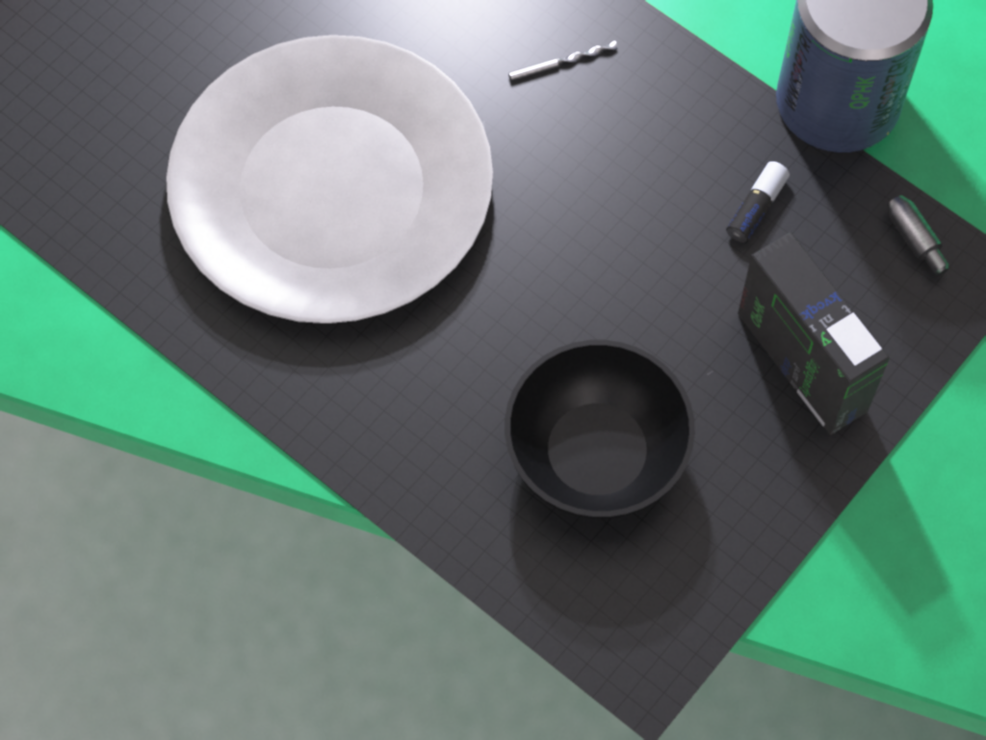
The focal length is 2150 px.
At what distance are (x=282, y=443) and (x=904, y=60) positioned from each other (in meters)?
0.40

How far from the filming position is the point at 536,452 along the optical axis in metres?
1.17

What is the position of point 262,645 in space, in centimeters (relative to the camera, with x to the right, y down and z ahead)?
(-21.7, 25.9, 202.3)

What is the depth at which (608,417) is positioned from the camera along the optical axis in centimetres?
118.7

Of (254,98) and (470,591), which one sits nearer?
(470,591)

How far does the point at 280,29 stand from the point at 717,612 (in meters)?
0.44

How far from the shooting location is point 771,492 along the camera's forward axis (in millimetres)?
1173

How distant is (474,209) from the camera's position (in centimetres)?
122.5

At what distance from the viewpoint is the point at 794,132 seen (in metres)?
1.25

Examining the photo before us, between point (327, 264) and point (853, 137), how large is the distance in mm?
310

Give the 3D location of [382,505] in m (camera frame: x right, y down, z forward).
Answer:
(-0.060, 0.074, 1.171)

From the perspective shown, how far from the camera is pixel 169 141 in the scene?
1.26 m

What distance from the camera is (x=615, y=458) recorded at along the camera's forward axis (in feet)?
3.86

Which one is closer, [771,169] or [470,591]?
[470,591]

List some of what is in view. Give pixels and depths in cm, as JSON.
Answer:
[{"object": "box", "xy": [811, 333], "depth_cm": 113.0}, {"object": "can", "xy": [849, 69], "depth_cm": 117.0}]

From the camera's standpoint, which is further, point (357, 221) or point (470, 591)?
point (357, 221)

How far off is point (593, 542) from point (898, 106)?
12.18 inches

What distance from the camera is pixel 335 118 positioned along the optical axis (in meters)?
1.26
